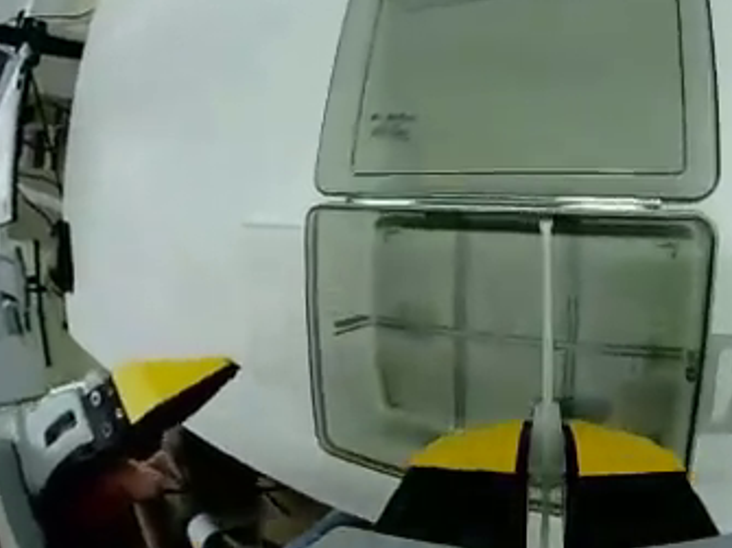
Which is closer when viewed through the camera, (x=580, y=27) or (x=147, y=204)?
(x=580, y=27)

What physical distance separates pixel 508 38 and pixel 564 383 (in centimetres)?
15.9

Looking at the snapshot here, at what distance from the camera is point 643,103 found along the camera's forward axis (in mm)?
145

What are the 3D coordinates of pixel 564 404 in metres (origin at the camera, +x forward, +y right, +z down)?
(0.189, 0.086, 0.062)

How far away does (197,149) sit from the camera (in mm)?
340

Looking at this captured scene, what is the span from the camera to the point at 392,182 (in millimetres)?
196

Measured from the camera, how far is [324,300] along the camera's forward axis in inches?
8.40

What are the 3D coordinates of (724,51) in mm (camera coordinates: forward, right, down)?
(130, 141, -93)

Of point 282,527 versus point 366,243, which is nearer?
point 366,243

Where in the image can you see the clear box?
[510,341]

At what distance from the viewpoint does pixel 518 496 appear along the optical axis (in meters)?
0.07

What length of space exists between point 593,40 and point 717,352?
0.14 m

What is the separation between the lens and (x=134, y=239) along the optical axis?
1.383ft

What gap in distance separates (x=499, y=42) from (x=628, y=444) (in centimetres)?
17.4

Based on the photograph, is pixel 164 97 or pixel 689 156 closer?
pixel 689 156

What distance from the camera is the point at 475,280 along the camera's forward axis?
208 mm

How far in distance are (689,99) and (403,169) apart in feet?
0.40

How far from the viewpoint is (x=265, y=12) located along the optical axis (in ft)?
0.95
